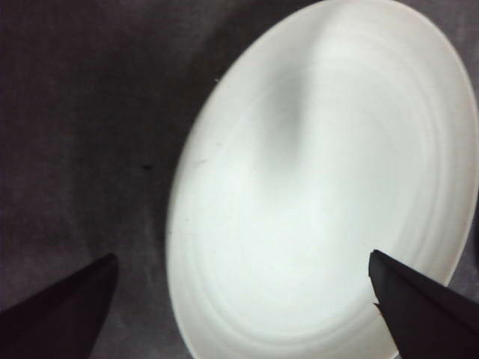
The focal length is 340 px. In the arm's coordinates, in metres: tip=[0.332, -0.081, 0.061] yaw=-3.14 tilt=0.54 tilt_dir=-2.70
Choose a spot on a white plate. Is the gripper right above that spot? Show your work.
White plate: at (330, 152)
Spot straight below the gripper: (206, 234)
Error right in the picture ~ 0.075 m
Error up in the picture ~ 0.036 m
Picture right, in the arm's axes = (cos(yaw), sin(yaw)) = (cos(-3.14), sin(-3.14)) = (-1.000, -0.002)
Picture up, in the arm's axes = (-sin(yaw), cos(yaw)) = (0.002, -1.000)
Move = error right * picture right + error up * picture up = 0.075 * (-1.000, -0.002) + 0.036 * (0.002, -1.000) = (-0.075, -0.036) m
Target = tip + move = (0.332, -0.081) + (-0.075, -0.036) = (0.257, -0.117) m
Distance to move = sqrt((-0.075)**2 + (-0.036)**2) = 0.083 m
Lined up (within 0.02 m)? 0.083 >= 0.02, so no
